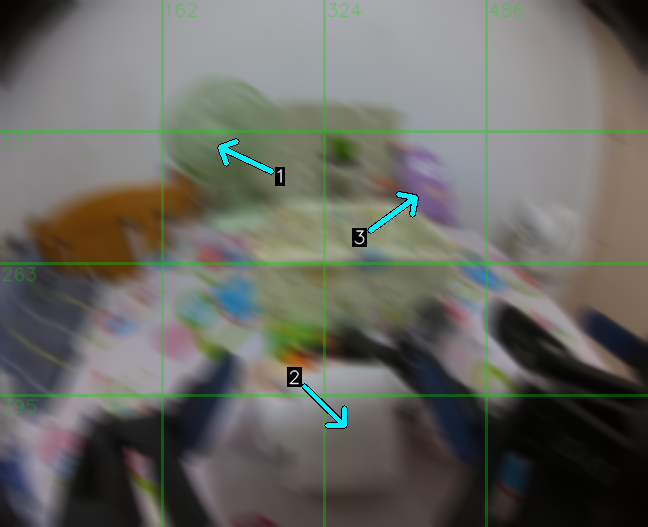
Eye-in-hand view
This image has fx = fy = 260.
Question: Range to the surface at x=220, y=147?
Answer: 40.8 cm.

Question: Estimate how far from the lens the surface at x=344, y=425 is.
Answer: 13.6 cm.

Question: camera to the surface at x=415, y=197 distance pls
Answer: 58.2 cm.

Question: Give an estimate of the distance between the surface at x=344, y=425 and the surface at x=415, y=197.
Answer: 55.9 cm.

